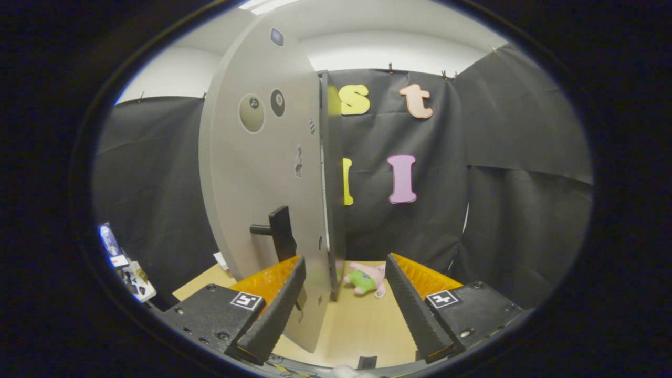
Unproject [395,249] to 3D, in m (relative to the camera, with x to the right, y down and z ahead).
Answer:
(0.335, 0.375, 0.976)

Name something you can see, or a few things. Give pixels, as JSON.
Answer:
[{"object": "desk", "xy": [362, 325]}]

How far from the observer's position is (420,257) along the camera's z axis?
964mm

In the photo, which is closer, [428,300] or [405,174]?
[428,300]

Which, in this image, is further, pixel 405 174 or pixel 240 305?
pixel 405 174

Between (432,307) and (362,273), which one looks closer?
(432,307)

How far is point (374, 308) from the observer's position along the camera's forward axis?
0.536m

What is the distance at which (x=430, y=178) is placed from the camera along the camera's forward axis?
0.854 m

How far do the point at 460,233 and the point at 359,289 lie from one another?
28.89 inches

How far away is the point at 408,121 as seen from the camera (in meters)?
0.806

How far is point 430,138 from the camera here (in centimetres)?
79.2

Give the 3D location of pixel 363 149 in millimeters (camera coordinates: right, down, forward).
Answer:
(118, -288, 892)

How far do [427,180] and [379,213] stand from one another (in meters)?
0.344

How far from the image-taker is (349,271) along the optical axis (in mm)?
798

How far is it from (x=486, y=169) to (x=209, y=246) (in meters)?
1.851

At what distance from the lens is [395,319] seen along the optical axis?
453 millimetres

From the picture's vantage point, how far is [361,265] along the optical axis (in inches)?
28.70

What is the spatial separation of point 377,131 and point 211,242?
55.91 inches
